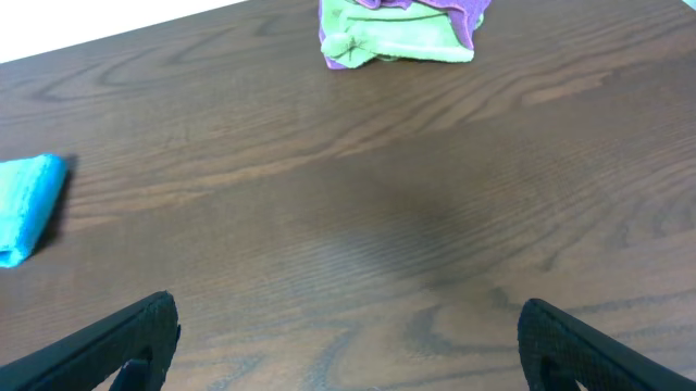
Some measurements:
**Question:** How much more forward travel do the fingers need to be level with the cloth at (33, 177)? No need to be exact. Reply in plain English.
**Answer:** The approach depth from the fingertips to the cloth at (33, 177) is about 27 cm.

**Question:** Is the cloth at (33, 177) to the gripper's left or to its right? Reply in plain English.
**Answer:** The cloth at (33, 177) is positioned to the gripper's left.

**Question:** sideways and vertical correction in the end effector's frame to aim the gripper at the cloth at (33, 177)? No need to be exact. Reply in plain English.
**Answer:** To line the gripper up with the cloth at (33, 177) in its own frame, it should move 34 cm left and 7 cm down.

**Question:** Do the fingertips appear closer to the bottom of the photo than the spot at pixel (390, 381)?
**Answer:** No.

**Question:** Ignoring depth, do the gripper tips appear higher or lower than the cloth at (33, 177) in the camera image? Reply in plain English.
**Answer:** The gripper tips are lower in the camera image.

